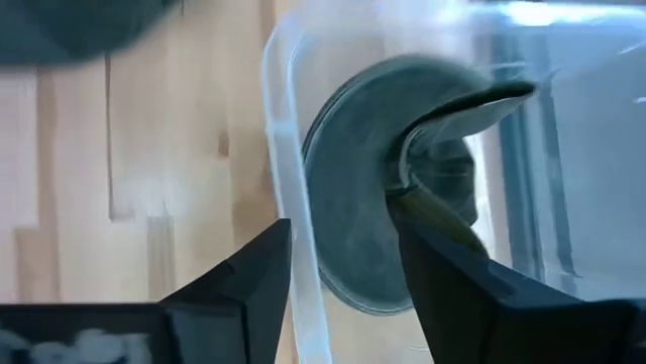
Find the distance between the spot at pixel (x=297, y=38) and the spot at pixel (x=261, y=110). Report lengths in centimetres.
=> 7
What's the range from the camera to the spot at pixel (x=297, y=38) (centimetres)?
=> 29
how far is the spot at pixel (x=233, y=61) from the spot at pixel (x=57, y=68) in real life
Report lengths in centimetres.
=> 13
